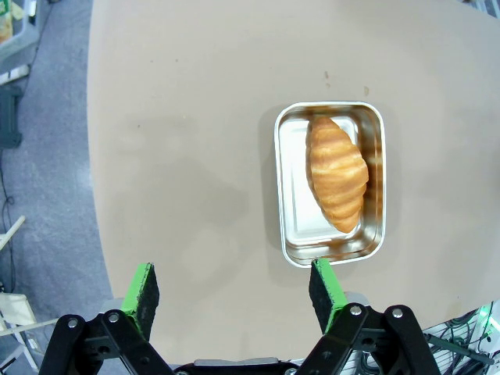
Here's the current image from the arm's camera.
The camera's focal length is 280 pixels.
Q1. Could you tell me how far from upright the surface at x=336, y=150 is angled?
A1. 73°

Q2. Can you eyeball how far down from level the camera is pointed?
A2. 80°

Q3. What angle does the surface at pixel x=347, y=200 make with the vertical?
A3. 70°

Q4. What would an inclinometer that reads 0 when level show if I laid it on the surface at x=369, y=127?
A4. 63°

